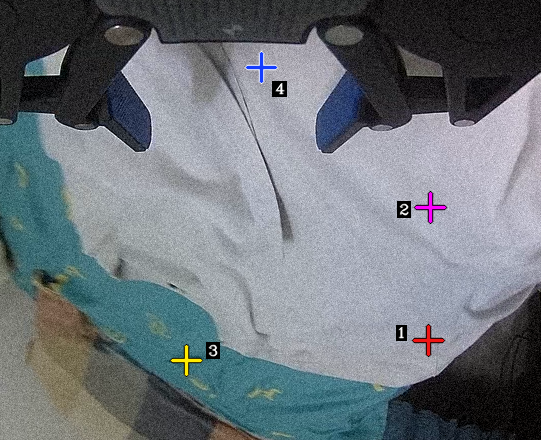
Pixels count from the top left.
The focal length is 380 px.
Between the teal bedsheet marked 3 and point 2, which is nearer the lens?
Point 2
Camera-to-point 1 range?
280mm
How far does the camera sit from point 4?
186mm
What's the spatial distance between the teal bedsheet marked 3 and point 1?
388mm
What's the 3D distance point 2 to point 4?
118mm
